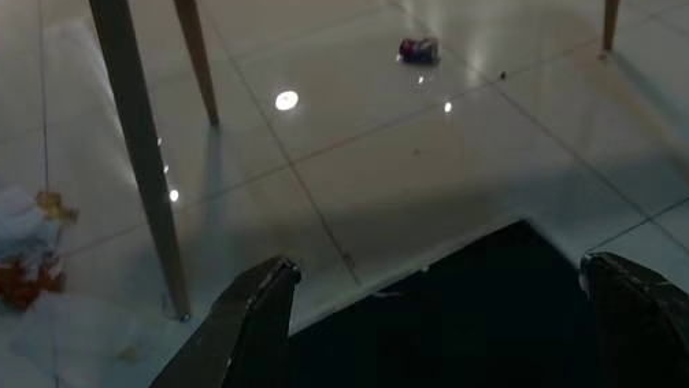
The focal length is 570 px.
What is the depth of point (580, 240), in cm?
104.5
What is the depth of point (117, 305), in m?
1.04
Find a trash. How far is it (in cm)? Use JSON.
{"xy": [415, 51], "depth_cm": 149.2}
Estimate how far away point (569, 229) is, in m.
1.06
